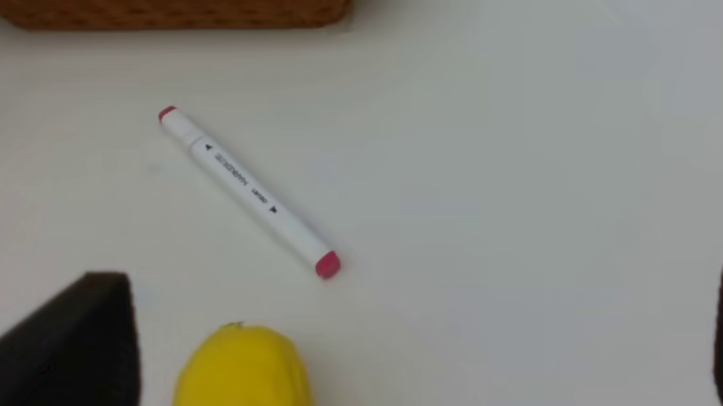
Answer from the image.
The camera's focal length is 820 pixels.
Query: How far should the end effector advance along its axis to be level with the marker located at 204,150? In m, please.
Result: 0.311 m ahead.
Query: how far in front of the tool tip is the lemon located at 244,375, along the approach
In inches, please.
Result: Around 6.7 in forward.
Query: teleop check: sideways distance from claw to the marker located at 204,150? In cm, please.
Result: About 11.1 cm left.
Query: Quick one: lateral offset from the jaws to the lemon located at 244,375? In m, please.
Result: Looks like 0.067 m left.
